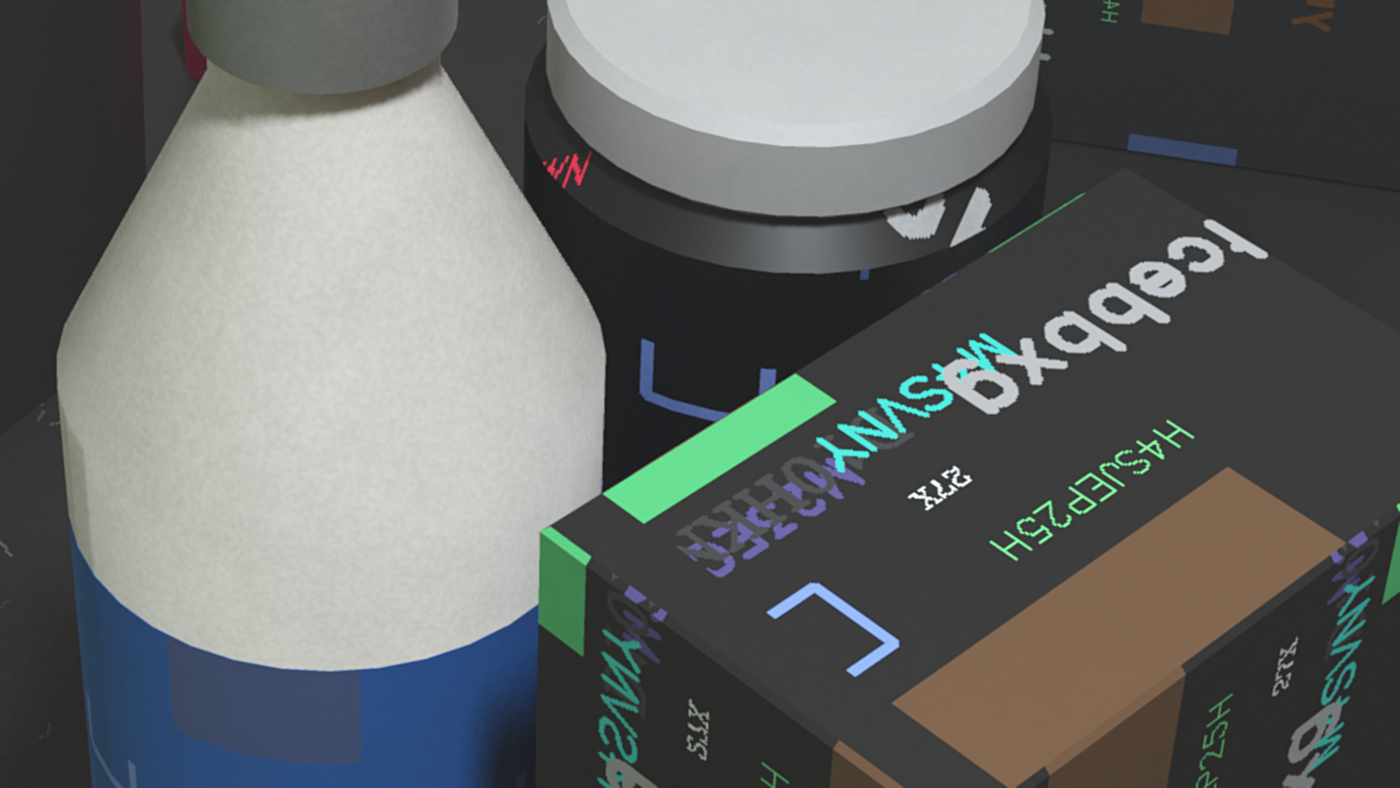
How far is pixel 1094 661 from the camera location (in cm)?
41.1

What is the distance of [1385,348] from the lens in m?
0.452

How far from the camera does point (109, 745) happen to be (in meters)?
0.484

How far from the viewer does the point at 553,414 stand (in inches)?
17.82

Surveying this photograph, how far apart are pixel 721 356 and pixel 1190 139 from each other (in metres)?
0.249

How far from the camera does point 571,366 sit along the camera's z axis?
17.98 inches

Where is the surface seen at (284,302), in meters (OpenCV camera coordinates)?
(-0.046, -0.010, 0.434)

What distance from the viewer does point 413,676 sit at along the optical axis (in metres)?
0.458

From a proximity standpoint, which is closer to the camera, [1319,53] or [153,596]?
[153,596]

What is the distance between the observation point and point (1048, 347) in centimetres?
45.0

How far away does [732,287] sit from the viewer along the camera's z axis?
0.500 m

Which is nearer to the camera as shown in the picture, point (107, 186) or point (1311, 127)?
point (107, 186)

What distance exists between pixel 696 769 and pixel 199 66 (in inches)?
13.78

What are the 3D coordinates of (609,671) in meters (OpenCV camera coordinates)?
(-0.010, 0.030, 0.427)

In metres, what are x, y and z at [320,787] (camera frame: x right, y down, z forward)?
(-0.045, 0.047, 0.467)

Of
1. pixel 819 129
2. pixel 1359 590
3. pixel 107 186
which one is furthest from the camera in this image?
pixel 107 186

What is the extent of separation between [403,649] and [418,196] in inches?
2.18

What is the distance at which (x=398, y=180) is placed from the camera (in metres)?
0.433

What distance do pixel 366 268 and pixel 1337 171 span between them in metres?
0.340

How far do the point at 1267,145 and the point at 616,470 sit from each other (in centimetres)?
24.2

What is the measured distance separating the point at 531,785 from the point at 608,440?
6.1 cm

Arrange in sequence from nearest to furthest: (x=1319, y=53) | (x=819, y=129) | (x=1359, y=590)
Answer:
(x=1359, y=590) → (x=819, y=129) → (x=1319, y=53)

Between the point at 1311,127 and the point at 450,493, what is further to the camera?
the point at 1311,127
